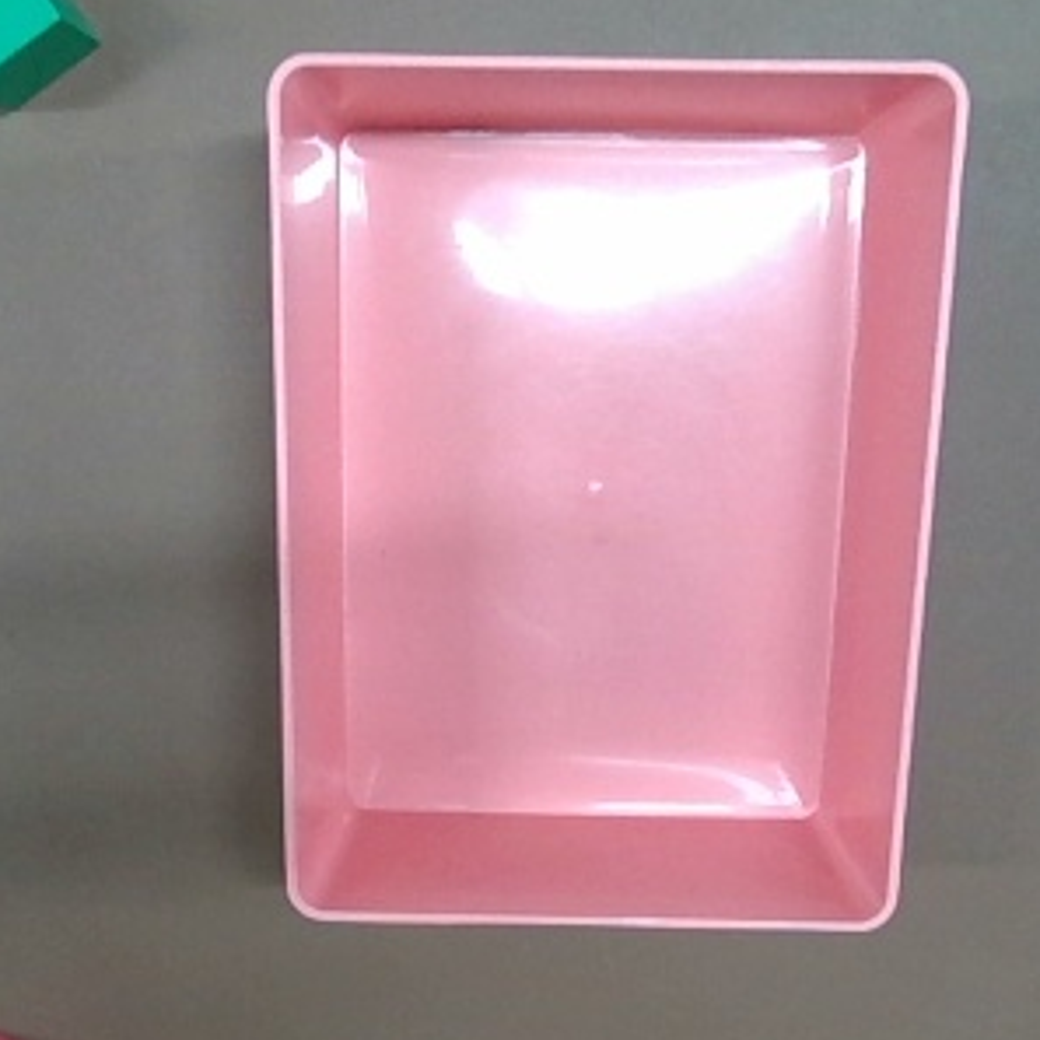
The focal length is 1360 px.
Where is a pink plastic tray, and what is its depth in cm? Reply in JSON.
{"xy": [618, 313], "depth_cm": 57.0}
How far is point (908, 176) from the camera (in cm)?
50.4
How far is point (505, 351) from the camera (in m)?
0.575
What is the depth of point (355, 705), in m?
0.619
